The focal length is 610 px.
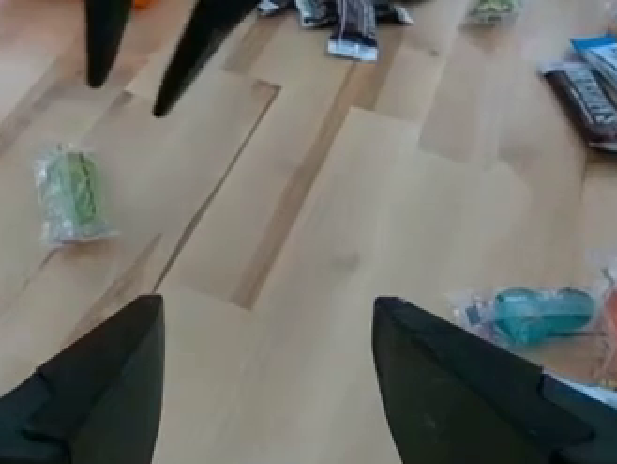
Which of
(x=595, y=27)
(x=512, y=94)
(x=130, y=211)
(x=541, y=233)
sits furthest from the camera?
(x=595, y=27)

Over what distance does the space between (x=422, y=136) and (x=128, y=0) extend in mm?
187

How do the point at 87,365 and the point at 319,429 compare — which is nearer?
the point at 87,365

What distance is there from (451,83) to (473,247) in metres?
0.13

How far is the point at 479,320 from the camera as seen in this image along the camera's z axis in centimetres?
27.8

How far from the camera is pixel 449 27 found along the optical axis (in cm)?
43.0

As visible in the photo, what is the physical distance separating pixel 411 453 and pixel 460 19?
0.40m

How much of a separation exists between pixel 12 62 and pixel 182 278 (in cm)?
20.3

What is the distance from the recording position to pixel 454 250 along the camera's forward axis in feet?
1.01

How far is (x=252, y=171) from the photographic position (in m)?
0.33

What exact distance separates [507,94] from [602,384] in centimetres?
19.3

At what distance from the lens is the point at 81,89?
0.35 metres

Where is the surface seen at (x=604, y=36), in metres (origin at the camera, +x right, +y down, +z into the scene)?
(0.191, -0.128, 0.426)

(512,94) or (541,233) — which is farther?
(512,94)

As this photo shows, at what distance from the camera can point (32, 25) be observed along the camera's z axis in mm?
389

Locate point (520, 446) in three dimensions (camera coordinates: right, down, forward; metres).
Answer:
(0.022, 0.023, 0.069)

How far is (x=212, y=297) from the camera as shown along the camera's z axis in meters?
0.27

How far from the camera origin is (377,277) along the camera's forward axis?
0.29m

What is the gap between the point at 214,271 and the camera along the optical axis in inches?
11.12

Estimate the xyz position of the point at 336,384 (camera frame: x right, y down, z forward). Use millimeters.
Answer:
(10, 62, 256)

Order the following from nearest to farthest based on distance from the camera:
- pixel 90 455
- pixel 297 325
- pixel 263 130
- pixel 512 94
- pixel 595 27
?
pixel 90 455 < pixel 297 325 < pixel 263 130 < pixel 512 94 < pixel 595 27

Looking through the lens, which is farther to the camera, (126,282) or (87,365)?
(126,282)

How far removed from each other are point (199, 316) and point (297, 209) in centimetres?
7.9
